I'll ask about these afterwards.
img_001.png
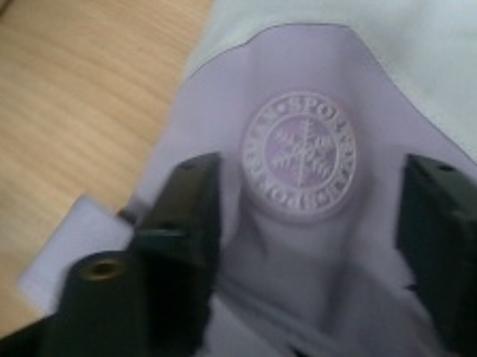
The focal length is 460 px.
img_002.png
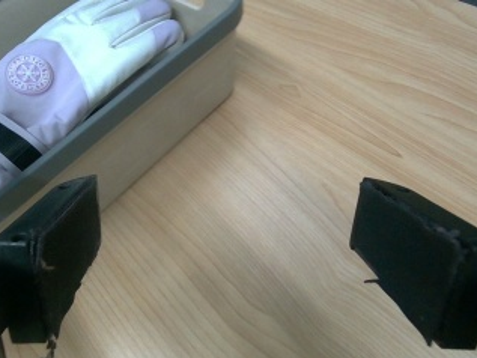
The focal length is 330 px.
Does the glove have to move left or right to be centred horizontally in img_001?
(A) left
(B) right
A
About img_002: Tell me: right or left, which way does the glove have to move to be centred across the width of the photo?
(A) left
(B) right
B
